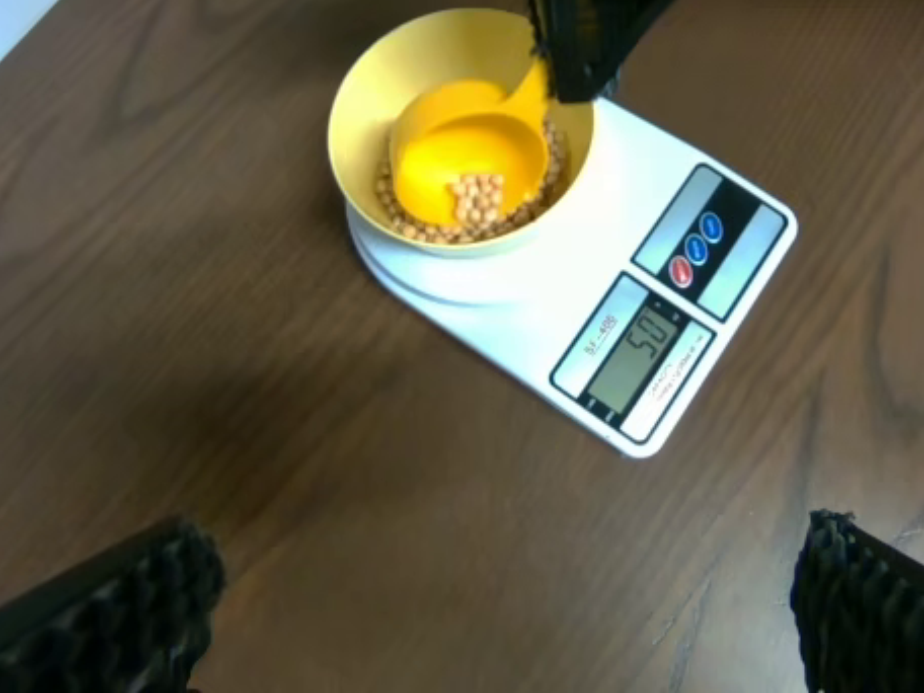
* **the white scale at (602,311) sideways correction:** right: 4 cm
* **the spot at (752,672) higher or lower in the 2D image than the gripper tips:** lower
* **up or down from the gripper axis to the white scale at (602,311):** down
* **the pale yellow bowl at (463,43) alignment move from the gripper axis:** left: 2 cm, up: 6 cm
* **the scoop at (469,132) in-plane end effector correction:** left: 2 cm, up: 3 cm
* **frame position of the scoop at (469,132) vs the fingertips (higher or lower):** higher
